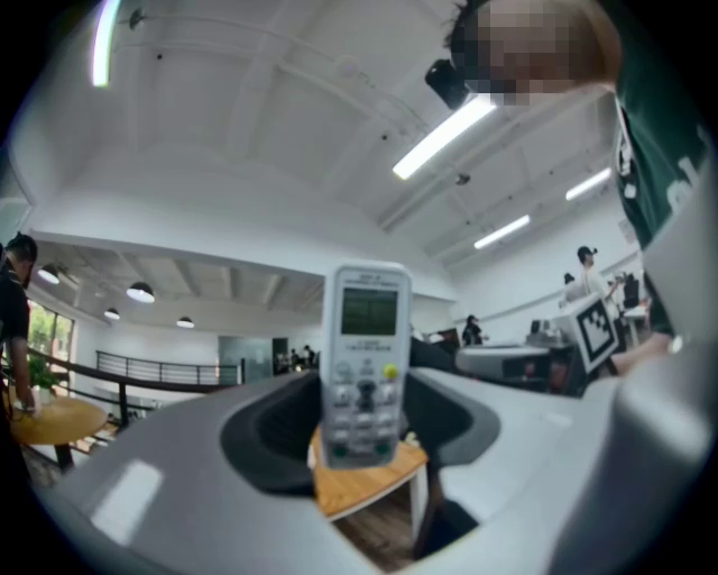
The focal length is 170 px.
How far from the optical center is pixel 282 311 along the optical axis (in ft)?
24.066

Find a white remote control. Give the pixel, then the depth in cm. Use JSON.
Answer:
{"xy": [365, 365], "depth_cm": 8.9}

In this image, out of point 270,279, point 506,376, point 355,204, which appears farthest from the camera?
point 270,279

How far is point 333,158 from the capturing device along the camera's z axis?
7.009 ft

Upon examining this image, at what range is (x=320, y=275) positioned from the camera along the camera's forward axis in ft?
6.684

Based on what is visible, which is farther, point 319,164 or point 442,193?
point 442,193

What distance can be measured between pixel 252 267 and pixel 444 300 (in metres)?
4.128

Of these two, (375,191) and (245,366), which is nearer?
(375,191)

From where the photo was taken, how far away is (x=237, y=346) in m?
6.123

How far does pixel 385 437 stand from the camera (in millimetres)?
86

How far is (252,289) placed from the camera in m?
5.517

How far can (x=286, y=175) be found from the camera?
7.315ft

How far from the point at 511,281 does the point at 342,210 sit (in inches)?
172.94

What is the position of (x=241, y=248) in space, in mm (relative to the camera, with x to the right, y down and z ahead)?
(-1233, -416, 1533)

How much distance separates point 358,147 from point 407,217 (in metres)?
1.508

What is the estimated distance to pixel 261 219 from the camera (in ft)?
5.876

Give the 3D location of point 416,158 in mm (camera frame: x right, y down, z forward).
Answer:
(577, -1322, 1429)

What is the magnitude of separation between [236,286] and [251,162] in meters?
4.691
